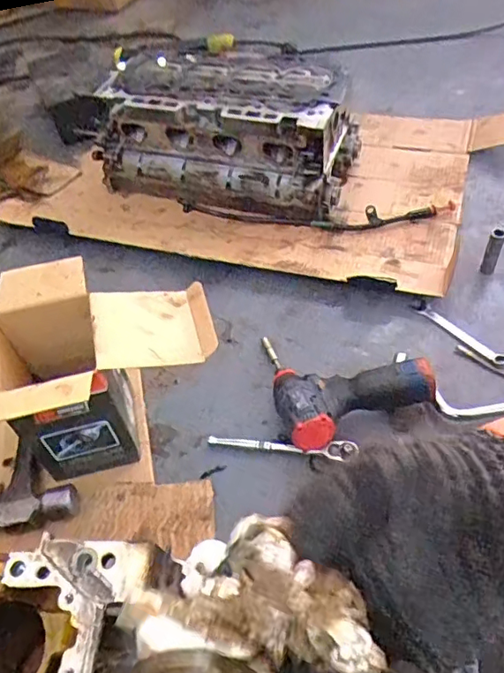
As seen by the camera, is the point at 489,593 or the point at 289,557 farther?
the point at 489,593

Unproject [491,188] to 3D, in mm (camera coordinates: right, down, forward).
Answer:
(434, -268, 999)

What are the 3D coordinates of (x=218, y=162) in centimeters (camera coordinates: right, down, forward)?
(-6.1, -31.9, 101.4)

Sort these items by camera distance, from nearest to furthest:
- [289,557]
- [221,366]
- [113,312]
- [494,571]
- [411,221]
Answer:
1. [289,557]
2. [494,571]
3. [113,312]
4. [221,366]
5. [411,221]

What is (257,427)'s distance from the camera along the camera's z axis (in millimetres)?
752

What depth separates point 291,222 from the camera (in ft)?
3.31

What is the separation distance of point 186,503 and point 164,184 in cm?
64.4

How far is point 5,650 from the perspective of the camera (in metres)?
0.62

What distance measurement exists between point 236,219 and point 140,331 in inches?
18.30

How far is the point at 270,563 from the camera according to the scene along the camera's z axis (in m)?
0.18

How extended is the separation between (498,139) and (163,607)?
111.8 centimetres

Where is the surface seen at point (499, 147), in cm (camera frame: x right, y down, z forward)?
(48.4, -37.1, 108.0)

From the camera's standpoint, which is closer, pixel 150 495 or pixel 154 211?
pixel 150 495

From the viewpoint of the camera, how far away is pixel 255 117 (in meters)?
0.93

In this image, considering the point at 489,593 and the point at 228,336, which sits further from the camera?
the point at 228,336

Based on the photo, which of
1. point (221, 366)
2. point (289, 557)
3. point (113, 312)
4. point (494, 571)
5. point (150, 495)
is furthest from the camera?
point (221, 366)

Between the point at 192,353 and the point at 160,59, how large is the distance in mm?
755

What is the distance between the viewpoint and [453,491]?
209 mm

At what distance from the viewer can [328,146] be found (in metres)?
0.92

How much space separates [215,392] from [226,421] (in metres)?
0.06

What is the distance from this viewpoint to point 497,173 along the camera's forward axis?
103.0cm

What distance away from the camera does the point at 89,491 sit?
69.9 cm
